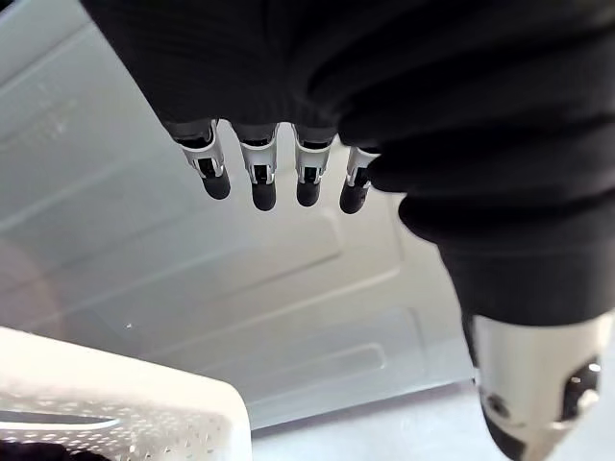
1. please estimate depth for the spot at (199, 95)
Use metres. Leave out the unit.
0.068
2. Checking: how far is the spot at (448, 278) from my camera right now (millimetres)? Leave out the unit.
217
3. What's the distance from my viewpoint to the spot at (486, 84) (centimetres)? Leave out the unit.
4.7
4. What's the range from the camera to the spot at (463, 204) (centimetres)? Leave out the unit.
5.3
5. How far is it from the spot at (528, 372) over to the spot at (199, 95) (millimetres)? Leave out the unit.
97
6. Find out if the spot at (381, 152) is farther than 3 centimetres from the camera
yep
